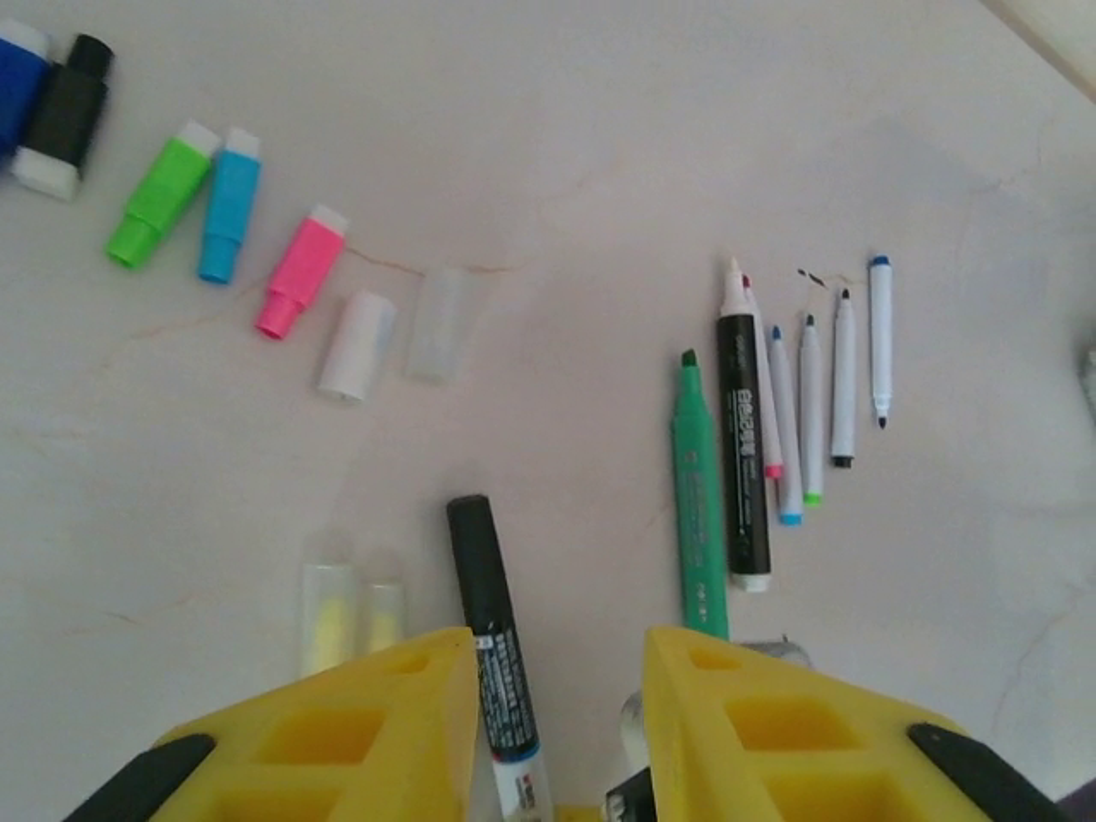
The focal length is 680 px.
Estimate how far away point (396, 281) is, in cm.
21.5
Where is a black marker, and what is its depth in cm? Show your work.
Position in the image: (740, 401)
Edges: (731, 262), (750, 591)
Span in the image = sqrt((750 - 731)^2 + (591 - 262)^2) = 330 px
True span ≈ 13.8 cm
Depth = focal length * true span / span in the image = 680 * 13.8 / 330 = 28.4 cm
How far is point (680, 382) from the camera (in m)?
0.269
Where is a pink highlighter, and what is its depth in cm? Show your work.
Position in the image: (317, 244)
Edges: (281, 262), (321, 284)
Span in the image = sqrt((321 - 281)^2 + (284 - 262)^2) = 46 px
True span ≈ 1.2 cm
Depth = focal length * true span / span in the image = 680 * 1.2 / 46 = 17.7 cm
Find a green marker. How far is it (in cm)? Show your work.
Position in the image: (168, 187)
Edges: (118, 261), (207, 129)
Span in the image = sqrt((207 - 118)^2 + (261 - 129)^2) = 159 px
True span ≈ 4.3 cm
Depth = focal length * true span / span in the image = 680 * 4.3 / 159 = 18.4 cm
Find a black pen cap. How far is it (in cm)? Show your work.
Position in the image: (482, 574)
Edges: (465, 496), (492, 629)
Span in the image = sqrt((492 - 465)^2 + (629 - 496)^2) = 136 px
True span ≈ 4.1 cm
Depth = focal length * true span / span in the image = 680 * 4.1 / 136 = 20.5 cm
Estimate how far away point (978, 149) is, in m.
0.419
